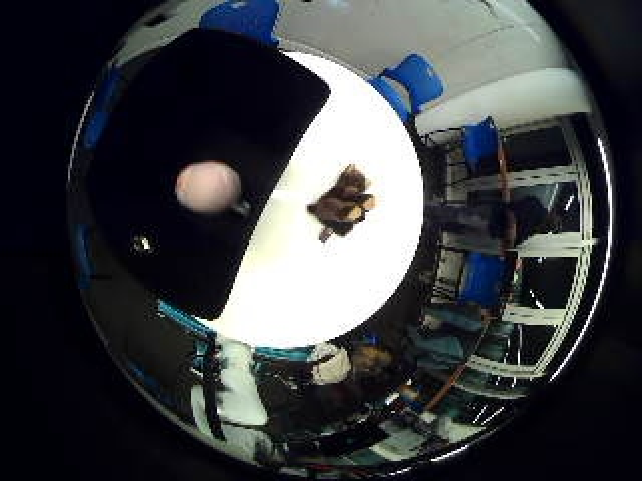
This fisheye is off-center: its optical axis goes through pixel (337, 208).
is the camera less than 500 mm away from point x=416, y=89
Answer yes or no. no
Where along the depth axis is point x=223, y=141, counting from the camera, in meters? 0.297
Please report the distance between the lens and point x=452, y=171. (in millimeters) 2392
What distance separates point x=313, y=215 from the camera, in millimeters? 419
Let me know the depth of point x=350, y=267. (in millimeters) 474
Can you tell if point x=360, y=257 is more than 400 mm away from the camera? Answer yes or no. yes
